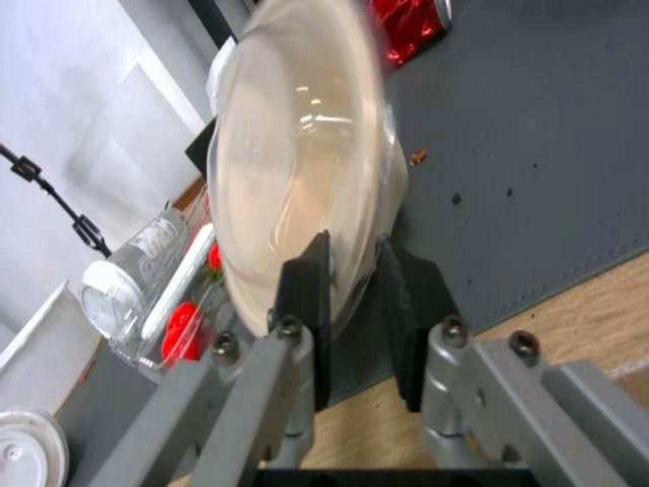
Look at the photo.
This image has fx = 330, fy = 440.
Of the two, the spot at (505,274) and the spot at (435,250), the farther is the spot at (435,250).
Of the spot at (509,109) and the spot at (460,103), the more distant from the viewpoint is the spot at (460,103).
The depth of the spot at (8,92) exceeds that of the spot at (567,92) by 22.6 inches.
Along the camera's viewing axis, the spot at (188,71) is 31.7 inches out.
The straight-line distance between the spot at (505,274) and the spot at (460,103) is 5.4 inches.
